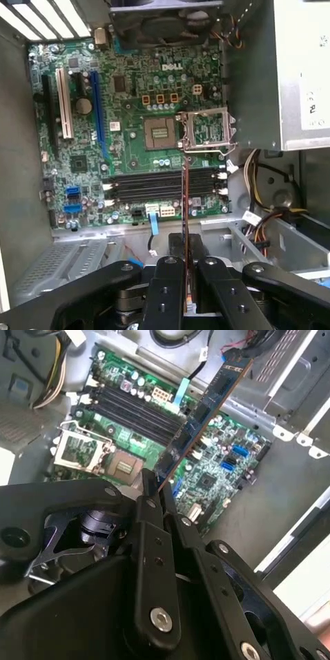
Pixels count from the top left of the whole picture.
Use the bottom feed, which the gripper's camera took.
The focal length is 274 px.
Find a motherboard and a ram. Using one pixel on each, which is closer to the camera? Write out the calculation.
Motherboard: at (220, 467), depth ~ 37.0 cm
Ram: at (207, 406), depth ~ 14.0 cm
Comparison: 14.0 < 37.0
Closer: ram
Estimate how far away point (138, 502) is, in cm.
12.3
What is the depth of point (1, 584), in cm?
6.6
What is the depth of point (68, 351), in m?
0.317
